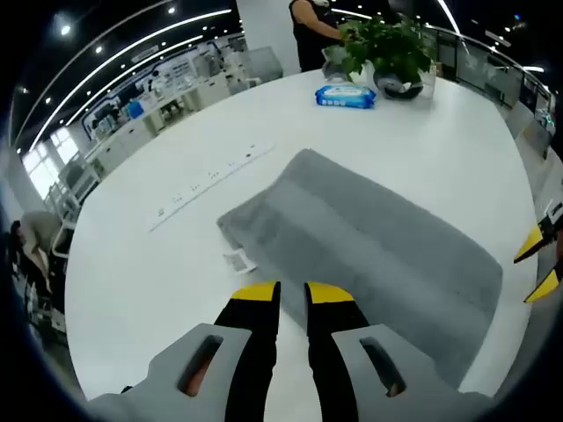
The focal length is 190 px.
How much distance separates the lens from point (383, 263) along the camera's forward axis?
0.15m

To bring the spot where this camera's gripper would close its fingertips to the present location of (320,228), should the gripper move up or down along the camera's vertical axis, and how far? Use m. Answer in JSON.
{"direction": "up", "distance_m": 0.026}

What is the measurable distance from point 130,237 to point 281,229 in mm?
302

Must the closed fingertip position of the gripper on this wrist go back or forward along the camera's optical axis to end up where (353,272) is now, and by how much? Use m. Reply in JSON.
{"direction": "forward", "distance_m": 0.031}

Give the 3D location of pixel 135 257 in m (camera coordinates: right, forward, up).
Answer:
(-0.261, 0.225, -0.089)

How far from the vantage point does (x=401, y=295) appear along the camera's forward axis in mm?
130

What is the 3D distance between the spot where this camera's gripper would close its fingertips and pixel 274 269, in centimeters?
5.4

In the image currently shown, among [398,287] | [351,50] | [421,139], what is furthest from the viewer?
[351,50]

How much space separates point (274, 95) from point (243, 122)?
242 mm

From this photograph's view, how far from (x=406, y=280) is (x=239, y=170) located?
298 mm

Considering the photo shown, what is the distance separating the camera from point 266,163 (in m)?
0.32

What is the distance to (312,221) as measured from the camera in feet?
0.65

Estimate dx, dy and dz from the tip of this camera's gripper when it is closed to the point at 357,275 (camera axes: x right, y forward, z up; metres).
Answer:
(0.064, 0.027, -0.013)

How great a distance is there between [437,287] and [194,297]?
25.9 cm

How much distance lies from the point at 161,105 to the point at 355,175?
104.62 inches

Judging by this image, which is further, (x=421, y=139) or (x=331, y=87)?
(x=331, y=87)

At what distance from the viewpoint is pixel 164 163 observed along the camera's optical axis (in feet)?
1.36

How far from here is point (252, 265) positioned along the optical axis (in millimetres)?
189

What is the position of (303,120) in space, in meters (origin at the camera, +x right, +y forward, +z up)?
(0.033, 0.413, 0.200)

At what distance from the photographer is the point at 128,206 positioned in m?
0.33

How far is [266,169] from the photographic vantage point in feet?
1.00

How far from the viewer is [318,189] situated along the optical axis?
0.731 ft

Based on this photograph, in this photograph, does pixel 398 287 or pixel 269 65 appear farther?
pixel 269 65

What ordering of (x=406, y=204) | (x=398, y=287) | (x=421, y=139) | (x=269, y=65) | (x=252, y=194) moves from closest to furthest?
1. (x=398, y=287)
2. (x=406, y=204)
3. (x=252, y=194)
4. (x=421, y=139)
5. (x=269, y=65)

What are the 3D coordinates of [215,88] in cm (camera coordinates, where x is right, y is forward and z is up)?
(-94.1, 189.6, 147.4)

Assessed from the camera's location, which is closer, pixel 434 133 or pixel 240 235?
pixel 240 235

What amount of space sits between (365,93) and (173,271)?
0.58m
